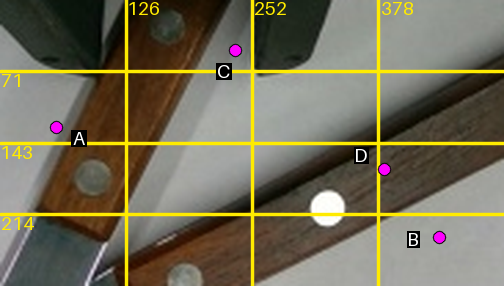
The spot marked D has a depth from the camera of 107 mm.
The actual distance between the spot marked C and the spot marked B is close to 52 mm.
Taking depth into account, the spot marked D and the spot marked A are 59 mm apart.
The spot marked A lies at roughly 107 mm from the camera.
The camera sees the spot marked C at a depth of 109 mm.
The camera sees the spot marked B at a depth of 117 mm.
